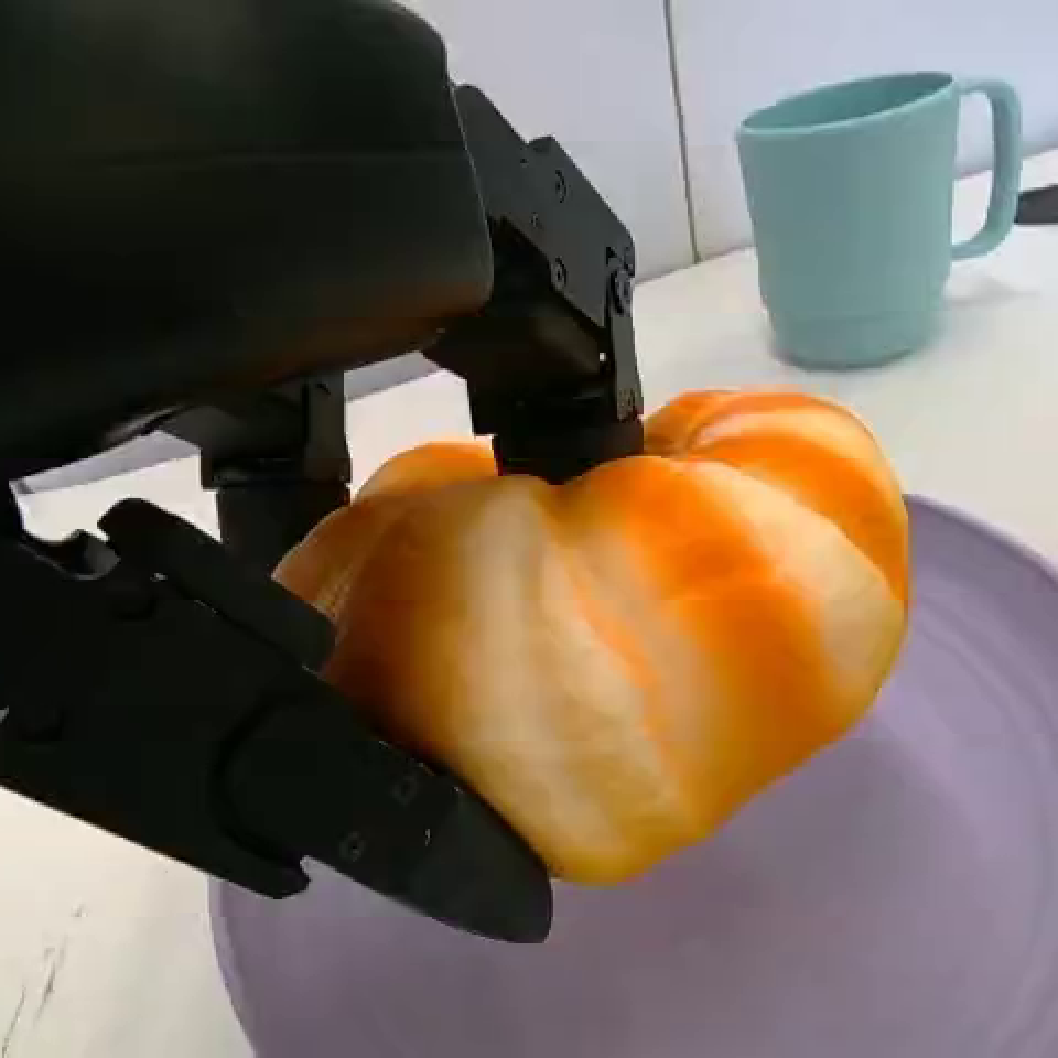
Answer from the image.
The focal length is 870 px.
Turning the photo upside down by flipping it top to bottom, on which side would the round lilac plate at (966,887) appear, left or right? Right.
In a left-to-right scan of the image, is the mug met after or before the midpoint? After.
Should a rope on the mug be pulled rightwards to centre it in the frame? No.
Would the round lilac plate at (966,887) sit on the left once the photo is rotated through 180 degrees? Yes.
